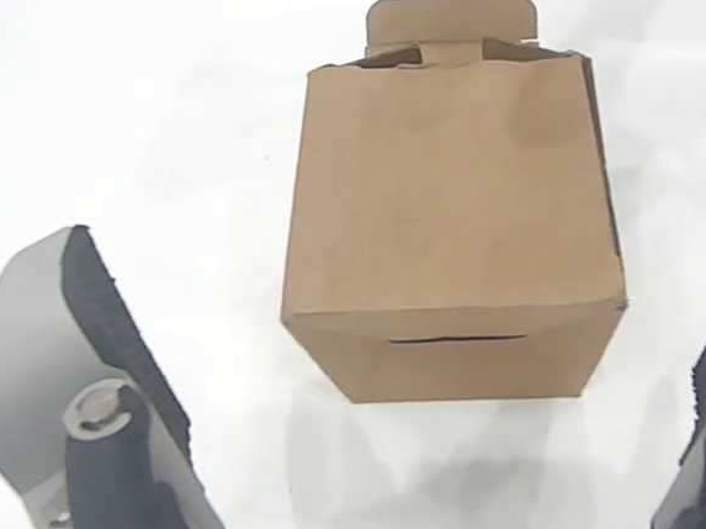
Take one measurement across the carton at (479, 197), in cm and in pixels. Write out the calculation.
Actual size ≈ 7.7 cm
Opposite edges: (292, 202), (610, 194)
Apparent size = √((610 − 292)² + (202 − 194)²) = 318 px
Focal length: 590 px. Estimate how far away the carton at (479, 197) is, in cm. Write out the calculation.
Distance from the camera = focal length × actual size ÷ apparent size = 590 × 7.7 ÷ 318 = 14.3 cm
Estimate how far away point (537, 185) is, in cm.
14.2
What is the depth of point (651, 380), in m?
0.203
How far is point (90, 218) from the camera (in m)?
0.255
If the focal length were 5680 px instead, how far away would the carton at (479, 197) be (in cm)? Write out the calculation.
Distance from the camera = focal length × actual size ÷ apparent size = 5680 × 7.7 ÷ 318 = 137.5 cm
